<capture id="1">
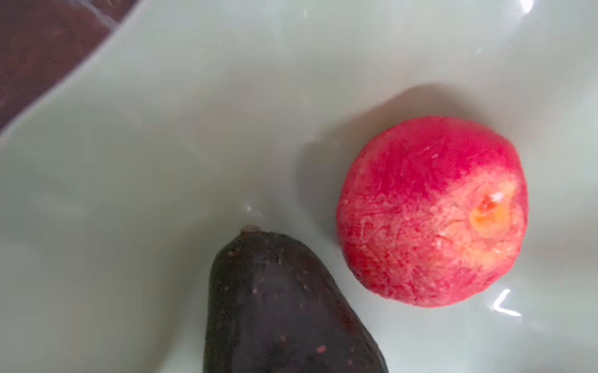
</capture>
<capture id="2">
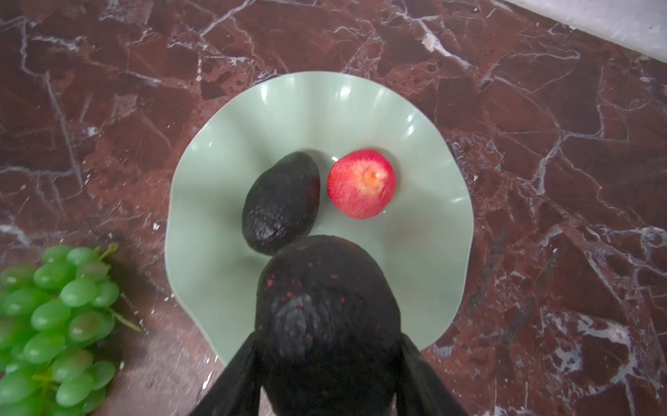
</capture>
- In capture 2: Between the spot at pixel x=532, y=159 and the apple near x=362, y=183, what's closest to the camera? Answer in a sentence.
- Between the spot at pixel x=532, y=159 and the apple near x=362, y=183, the one closer to the camera is the apple near x=362, y=183.
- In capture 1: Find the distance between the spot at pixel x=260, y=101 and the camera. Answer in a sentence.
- The image puts the spot at pixel x=260, y=101 at a depth of 11 centimetres.
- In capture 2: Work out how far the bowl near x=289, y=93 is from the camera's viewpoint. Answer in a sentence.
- From the look of it, the bowl near x=289, y=93 is 20 centimetres from the camera.
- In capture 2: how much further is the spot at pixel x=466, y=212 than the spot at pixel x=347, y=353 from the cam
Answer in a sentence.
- Subtracting the depth of the spot at pixel x=347, y=353 from that of the spot at pixel x=466, y=212 gives 11 centimetres.
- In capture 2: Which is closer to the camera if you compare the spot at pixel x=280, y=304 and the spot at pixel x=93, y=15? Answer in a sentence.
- When the spot at pixel x=280, y=304 and the spot at pixel x=93, y=15 are compared by distance to the camera, the closer is the spot at pixel x=280, y=304.
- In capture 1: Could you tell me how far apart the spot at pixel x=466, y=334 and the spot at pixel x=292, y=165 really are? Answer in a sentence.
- The 3D distance between the spot at pixel x=466, y=334 and the spot at pixel x=292, y=165 comes to 10 centimetres.
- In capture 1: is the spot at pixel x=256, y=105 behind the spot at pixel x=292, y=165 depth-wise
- no
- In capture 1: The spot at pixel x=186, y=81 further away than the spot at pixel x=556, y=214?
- no
